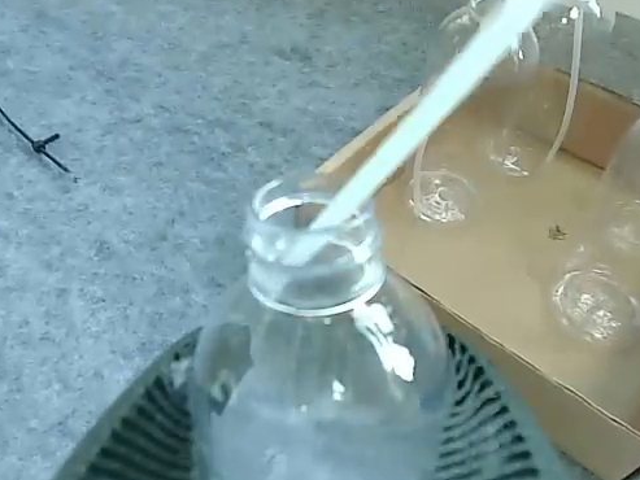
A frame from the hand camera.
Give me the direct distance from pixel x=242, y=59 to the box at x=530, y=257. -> 0.207 m
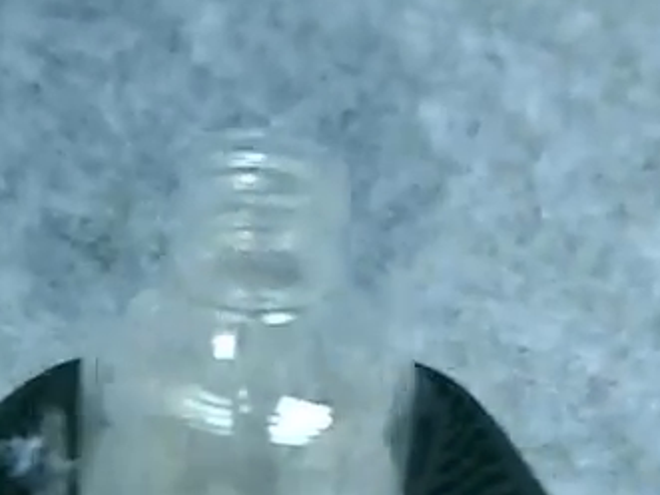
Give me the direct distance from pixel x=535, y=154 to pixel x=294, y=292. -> 0.035 m
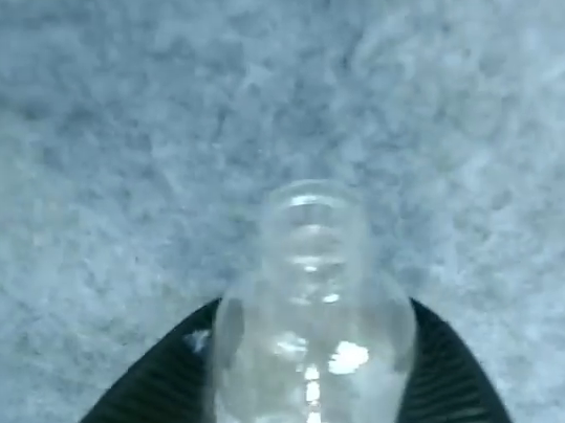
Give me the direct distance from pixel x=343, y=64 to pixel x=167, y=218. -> 0.054 m
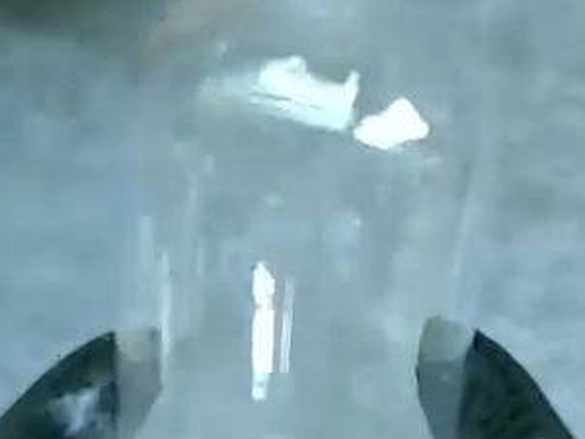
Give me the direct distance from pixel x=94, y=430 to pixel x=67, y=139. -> 0.132 m
